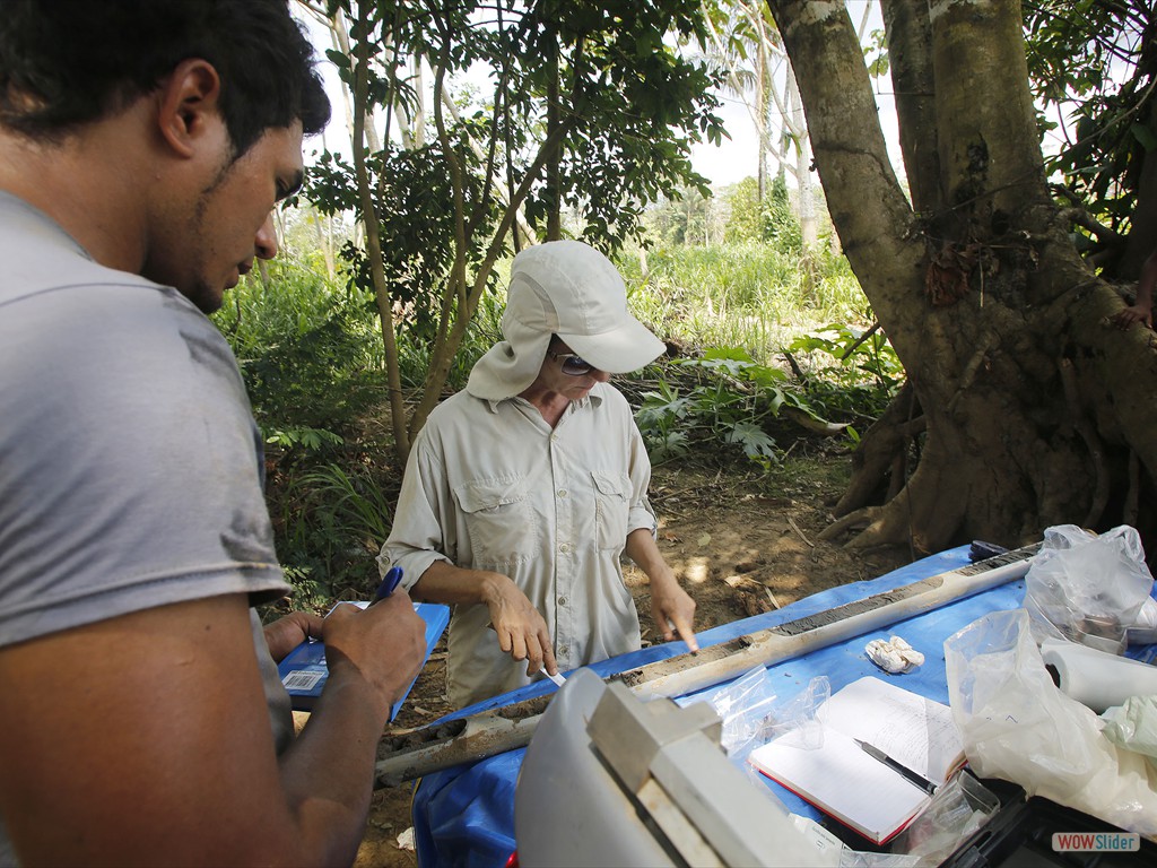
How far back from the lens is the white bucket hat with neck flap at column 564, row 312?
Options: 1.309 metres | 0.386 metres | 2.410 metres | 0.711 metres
1.309 metres
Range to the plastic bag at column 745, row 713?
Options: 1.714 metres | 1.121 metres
1.121 metres
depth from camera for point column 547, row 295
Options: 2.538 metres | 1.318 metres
1.318 metres
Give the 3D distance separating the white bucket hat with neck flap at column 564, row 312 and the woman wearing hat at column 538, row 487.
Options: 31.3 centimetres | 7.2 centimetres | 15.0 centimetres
31.3 centimetres
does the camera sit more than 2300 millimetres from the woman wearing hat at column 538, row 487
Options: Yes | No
No
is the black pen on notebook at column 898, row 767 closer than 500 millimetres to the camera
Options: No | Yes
No
